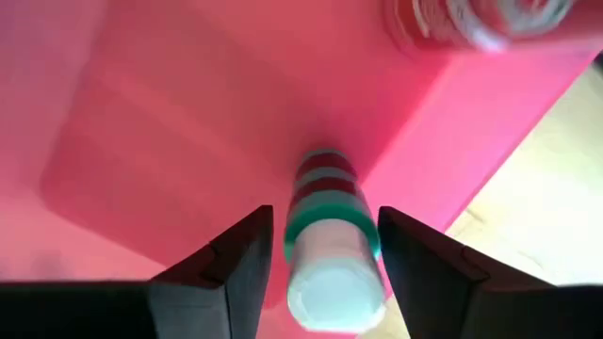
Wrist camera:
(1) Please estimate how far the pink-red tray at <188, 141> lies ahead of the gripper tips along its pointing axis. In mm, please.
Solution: roughly 71 mm
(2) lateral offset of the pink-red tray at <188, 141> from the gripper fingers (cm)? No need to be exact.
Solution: 7 cm left
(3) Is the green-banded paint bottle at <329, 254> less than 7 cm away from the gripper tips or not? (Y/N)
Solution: Y
